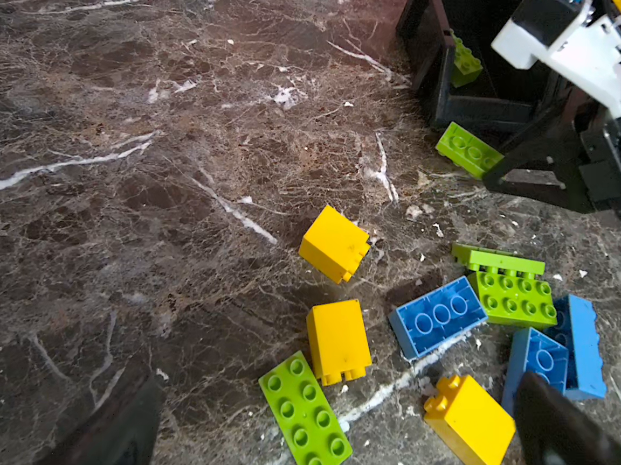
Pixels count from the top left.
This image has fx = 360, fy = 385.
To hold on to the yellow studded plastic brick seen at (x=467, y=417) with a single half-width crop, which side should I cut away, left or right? Left.
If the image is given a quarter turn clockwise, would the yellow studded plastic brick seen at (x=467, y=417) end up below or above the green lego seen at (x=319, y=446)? Below.
